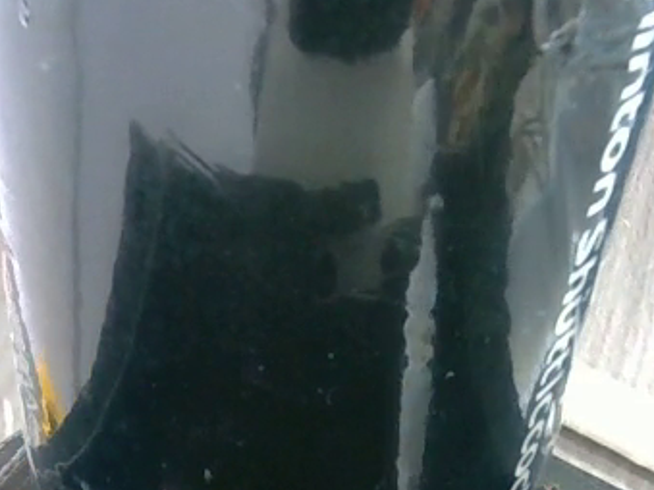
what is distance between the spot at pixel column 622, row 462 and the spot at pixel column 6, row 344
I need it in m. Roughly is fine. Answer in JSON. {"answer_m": 0.33}
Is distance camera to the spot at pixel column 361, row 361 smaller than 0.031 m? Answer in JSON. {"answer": false}
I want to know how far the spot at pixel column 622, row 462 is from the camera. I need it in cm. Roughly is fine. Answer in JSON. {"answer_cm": 31}
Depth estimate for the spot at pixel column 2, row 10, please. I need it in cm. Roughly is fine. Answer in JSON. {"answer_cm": 6}
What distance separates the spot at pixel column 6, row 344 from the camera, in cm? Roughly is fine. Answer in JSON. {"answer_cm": 42}
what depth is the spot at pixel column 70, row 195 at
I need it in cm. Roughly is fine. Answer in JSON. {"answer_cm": 6}
